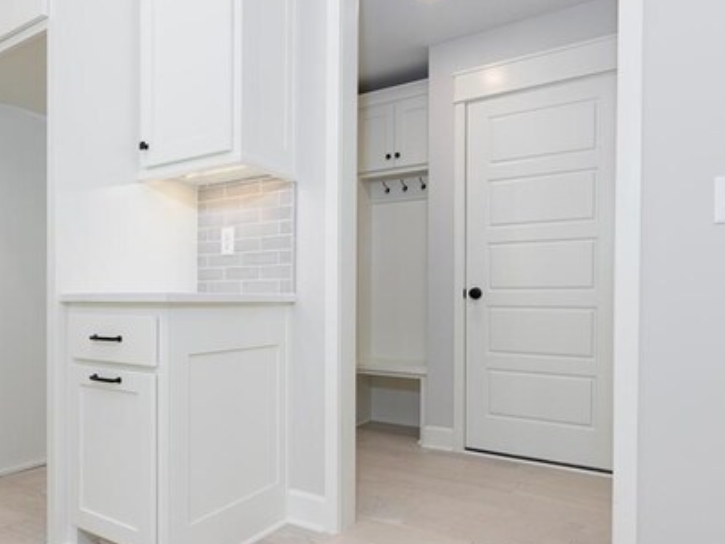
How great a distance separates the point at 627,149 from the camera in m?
1.47

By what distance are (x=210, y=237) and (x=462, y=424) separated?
1.91m

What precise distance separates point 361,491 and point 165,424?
4.05 feet

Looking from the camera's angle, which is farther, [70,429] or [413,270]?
[413,270]

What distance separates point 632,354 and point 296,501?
4.38ft

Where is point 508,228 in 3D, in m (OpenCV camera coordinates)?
(0.86, -0.25, 3.14)

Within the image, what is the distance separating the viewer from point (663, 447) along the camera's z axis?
4.60 ft

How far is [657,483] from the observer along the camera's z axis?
1403 mm

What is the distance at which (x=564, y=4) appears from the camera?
3.00m

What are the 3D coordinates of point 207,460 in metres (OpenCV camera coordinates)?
(-0.51, 0.62, 1.64)

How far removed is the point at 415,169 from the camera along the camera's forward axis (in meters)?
3.68

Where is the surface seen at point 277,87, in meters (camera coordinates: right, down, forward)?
(-0.33, -0.69, 1.97)

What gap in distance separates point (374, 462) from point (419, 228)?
1.75 m

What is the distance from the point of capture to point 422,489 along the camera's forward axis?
2.46 metres

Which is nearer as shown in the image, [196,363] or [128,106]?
[196,363]

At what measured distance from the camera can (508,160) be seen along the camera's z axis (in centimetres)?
317

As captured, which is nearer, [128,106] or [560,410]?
[128,106]

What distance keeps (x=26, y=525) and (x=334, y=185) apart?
1.79 meters

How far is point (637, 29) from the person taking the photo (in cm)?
147

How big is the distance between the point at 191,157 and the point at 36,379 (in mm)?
1598

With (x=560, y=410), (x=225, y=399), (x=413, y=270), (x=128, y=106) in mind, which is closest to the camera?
(x=225, y=399)

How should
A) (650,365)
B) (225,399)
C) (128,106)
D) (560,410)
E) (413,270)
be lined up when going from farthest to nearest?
(413,270) → (560,410) → (128,106) → (225,399) → (650,365)

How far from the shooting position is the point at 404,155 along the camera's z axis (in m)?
3.68
